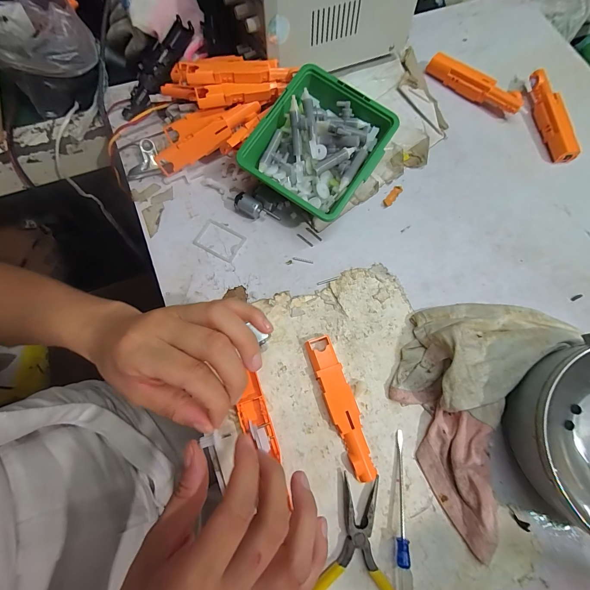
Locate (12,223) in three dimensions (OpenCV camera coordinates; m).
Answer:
(-0.663, -0.168, 0.703)

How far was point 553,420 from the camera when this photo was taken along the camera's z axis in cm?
23.3

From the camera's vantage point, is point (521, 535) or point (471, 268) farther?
point (471, 268)

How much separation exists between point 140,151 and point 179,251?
0.124 m

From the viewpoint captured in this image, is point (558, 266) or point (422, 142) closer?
point (558, 266)

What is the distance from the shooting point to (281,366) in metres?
0.267

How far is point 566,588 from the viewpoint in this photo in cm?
22.6

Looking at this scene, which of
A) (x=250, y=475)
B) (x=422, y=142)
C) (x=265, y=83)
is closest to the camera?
(x=250, y=475)

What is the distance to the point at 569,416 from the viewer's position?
9.15 inches

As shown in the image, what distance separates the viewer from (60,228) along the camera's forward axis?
2.550 ft

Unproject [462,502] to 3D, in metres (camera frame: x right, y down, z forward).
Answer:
(0.133, 0.165, 0.238)

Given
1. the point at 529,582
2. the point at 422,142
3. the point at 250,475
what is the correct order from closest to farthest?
the point at 250,475
the point at 529,582
the point at 422,142

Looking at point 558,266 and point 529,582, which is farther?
point 558,266

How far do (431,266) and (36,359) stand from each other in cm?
81.7

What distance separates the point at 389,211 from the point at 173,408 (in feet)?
0.900

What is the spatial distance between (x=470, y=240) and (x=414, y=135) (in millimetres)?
139

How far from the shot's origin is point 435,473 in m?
0.245

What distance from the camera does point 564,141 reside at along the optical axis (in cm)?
32.7

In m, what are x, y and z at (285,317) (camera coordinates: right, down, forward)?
(-0.009, 0.021, 0.281)

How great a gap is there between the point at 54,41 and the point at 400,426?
509 millimetres

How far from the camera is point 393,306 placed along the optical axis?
0.289 m

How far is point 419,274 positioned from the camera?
0.300 m

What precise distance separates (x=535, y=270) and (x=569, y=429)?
0.499 ft
